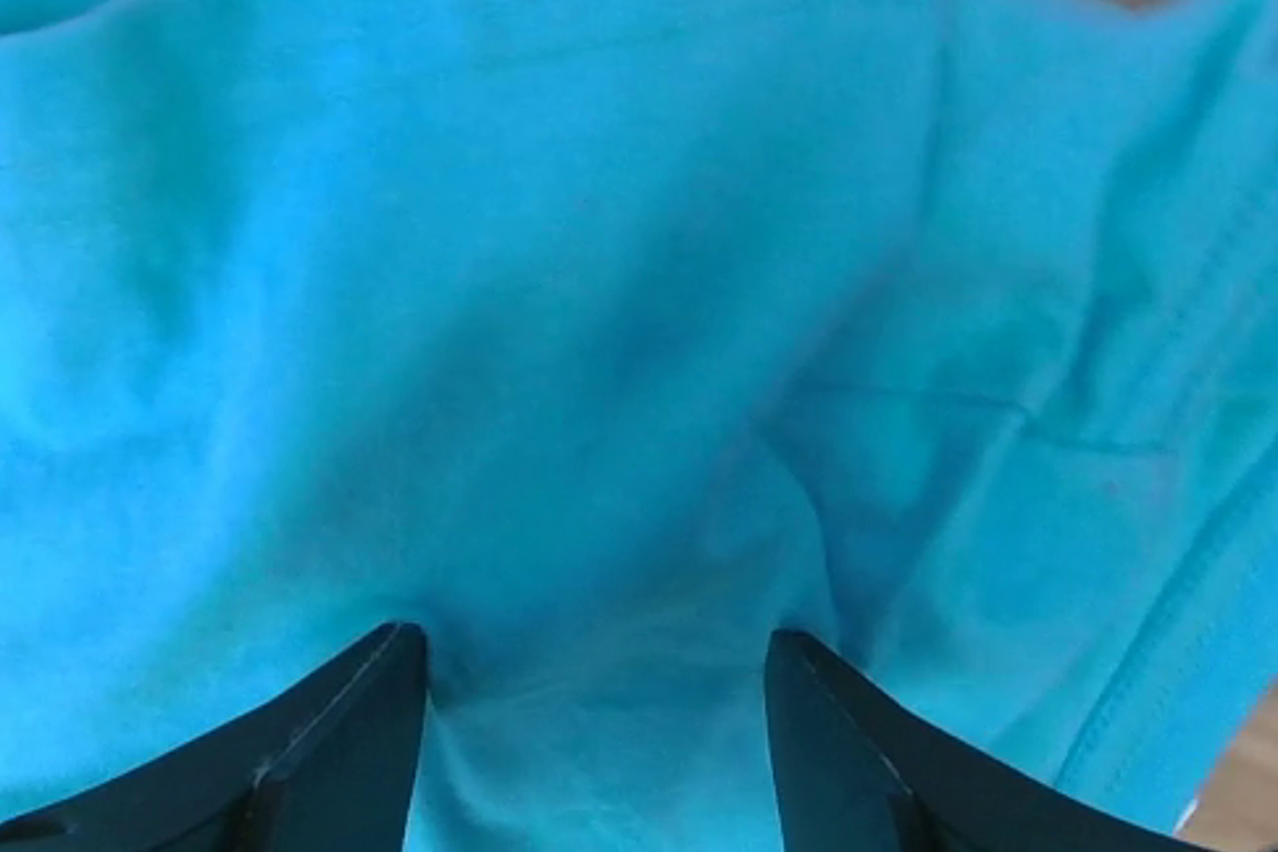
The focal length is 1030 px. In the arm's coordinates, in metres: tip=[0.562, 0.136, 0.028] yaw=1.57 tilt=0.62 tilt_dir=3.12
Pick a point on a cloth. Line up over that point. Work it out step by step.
Cloth: at (619, 287)
Where the gripper would land: (589, 649)
Offset right in the picture: about 0.004 m
Offset up in the picture: about 0.051 m
Picture right, in the arm's axes = (cos(yaw), sin(yaw)) = (cos(1.57), sin(1.57)) = (0.001, 1.000)
Picture up, in the arm's axes = (-sin(yaw), cos(yaw)) = (-1.000, 0.001)
Move = offset right * picture right + offset up * picture up = 0.004 * (0.001, 1.000) + 0.051 * (-1.000, 0.001) = (-0.051, 0.004) m
Goal = tip + move = (0.562, 0.136) + (-0.051, 0.004) = (0.511, 0.140) m
Length of the move = sqrt((-0.051)^2 + 0.004^2) = 0.051 m
Lined up already (within 0.02 m)? 0.051 >= 0.02, so no
